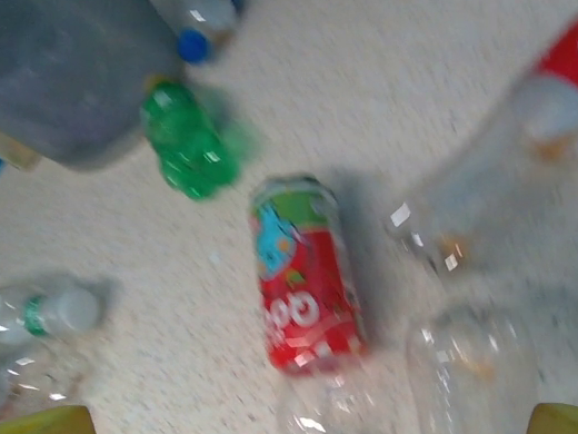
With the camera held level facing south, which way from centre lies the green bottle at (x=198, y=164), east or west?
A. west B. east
B
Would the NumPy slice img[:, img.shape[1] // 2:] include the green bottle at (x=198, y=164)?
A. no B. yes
A
